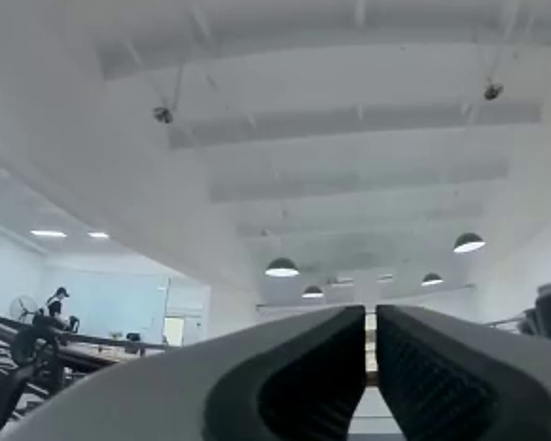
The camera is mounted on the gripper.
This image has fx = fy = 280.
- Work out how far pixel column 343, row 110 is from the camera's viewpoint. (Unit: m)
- Around 3.334 metres.
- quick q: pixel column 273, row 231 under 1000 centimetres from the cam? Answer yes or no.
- Yes.
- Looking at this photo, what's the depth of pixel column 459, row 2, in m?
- Around 1.677 metres.
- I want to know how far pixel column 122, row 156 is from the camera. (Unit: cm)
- Around 358.5 centimetres.
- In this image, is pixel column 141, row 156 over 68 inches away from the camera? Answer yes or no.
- Yes.
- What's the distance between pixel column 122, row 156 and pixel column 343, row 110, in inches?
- Around 113.3 inches.
